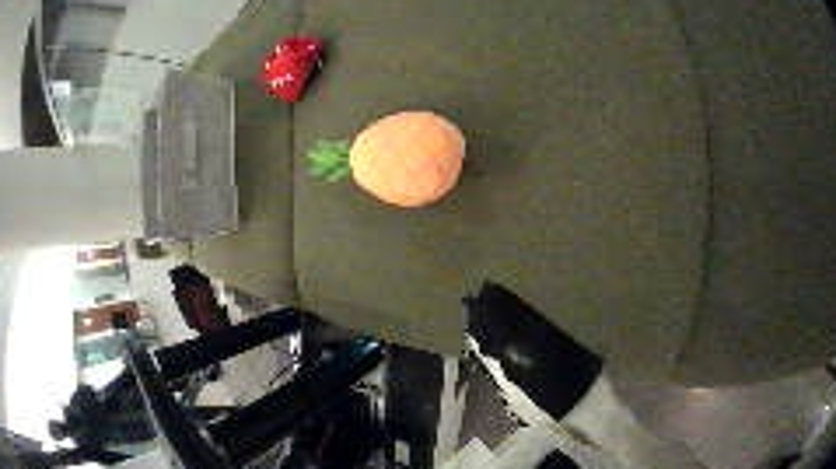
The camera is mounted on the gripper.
<question>whats closer to the camera the red strawberry-like toy seen at (292, 68) or the table seen at (599, 85)
Return JSON.</question>
<answer>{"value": "table"}</answer>
<question>width of the orange pineapple-shaped toy seen at (407, 159)? Use cm. Return JSON.</question>
<answer>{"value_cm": 7.1}</answer>
<question>i need the depth for the grey square container seen at (187, 155)
Use cm. Return JSON.</question>
<answer>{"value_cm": 40.1}</answer>
<question>please estimate depth for the orange pineapple-shaped toy seen at (407, 159)
Use cm. Return JSON.</question>
<answer>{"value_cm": 20.2}</answer>
<question>Find the real distance, not the image one, between the table seen at (599, 85) and the grey square container seen at (187, 155). Use cm. Return JSON.</question>
<answer>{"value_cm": 62.7}</answer>
